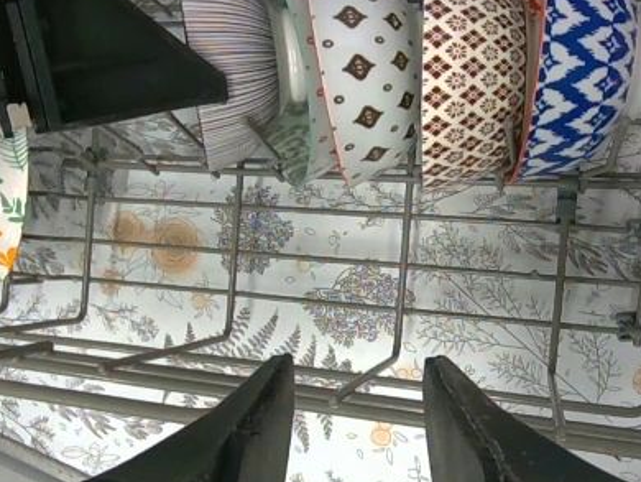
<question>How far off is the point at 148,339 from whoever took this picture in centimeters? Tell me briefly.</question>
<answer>In camera coordinates, the point at 148,339 has a depth of 46.2 cm.</answer>
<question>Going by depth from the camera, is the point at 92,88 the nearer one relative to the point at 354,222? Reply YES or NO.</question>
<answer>YES</answer>
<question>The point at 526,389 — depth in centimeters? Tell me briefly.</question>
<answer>From the lens, the point at 526,389 is about 38.3 cm away.</answer>
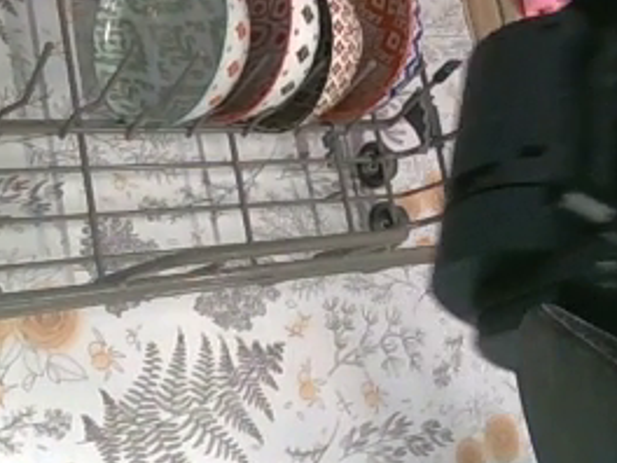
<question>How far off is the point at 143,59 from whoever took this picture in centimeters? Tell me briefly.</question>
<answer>In camera coordinates, the point at 143,59 has a depth of 55.8 cm.</answer>
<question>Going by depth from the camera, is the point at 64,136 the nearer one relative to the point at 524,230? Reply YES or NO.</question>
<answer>NO</answer>
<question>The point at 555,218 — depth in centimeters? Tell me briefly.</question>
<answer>From the lens, the point at 555,218 is about 19.3 cm away.</answer>
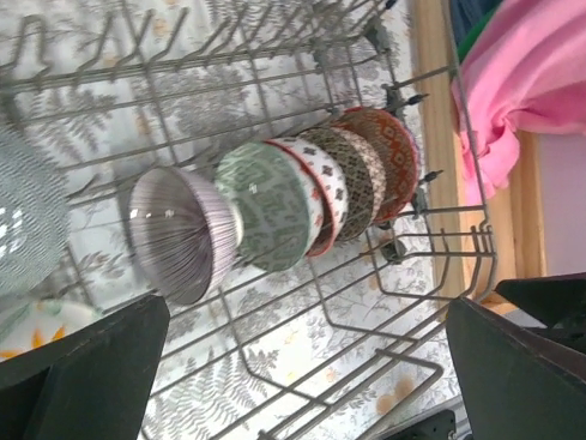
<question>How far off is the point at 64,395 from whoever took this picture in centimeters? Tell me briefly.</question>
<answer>In camera coordinates, the point at 64,395 has a depth of 9.0 cm.</answer>
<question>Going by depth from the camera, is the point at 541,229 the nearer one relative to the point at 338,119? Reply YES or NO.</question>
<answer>NO</answer>
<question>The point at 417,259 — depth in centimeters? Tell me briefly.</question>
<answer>From the lens, the point at 417,259 is about 64.7 cm away.</answer>
